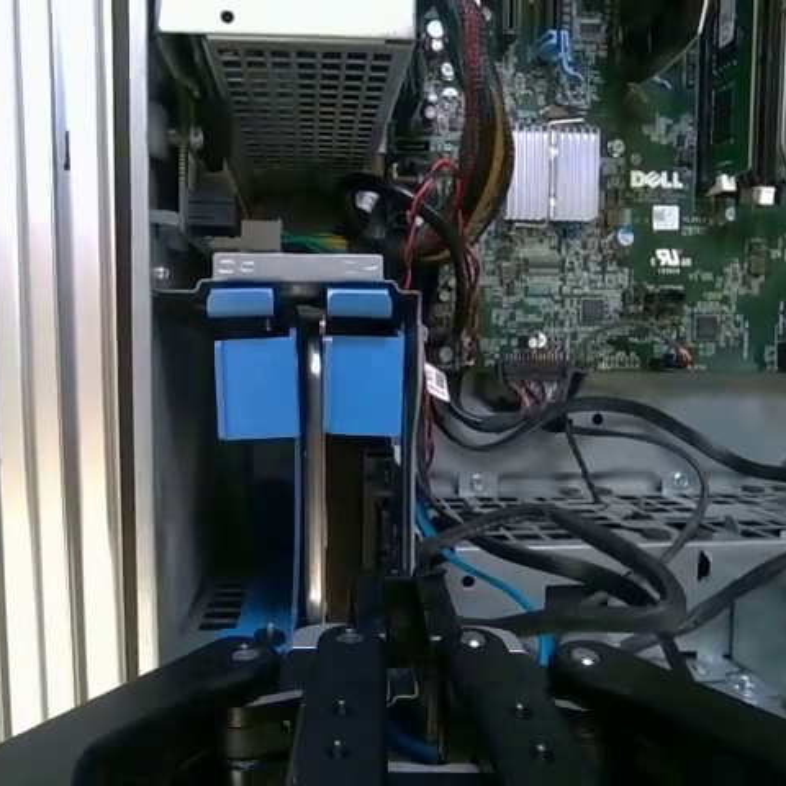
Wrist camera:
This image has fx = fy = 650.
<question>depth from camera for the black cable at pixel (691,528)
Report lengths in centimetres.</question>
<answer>24.2 centimetres or so.</answer>
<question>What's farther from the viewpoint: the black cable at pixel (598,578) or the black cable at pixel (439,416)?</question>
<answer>The black cable at pixel (439,416) lies farther out.</answer>
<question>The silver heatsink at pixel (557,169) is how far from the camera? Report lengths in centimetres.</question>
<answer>It's about 30.4 centimetres away.</answer>
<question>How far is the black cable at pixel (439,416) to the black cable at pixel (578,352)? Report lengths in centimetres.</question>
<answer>It's about 7.4 centimetres.</answer>
